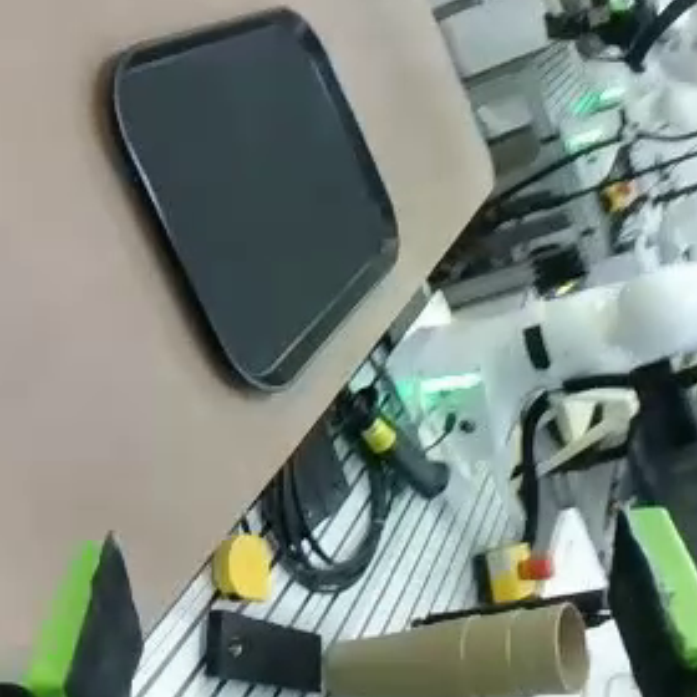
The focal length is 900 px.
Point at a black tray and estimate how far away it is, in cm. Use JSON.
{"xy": [250, 160], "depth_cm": 74.1}
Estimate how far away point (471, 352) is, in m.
1.099
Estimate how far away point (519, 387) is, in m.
1.091
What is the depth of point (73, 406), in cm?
47.5
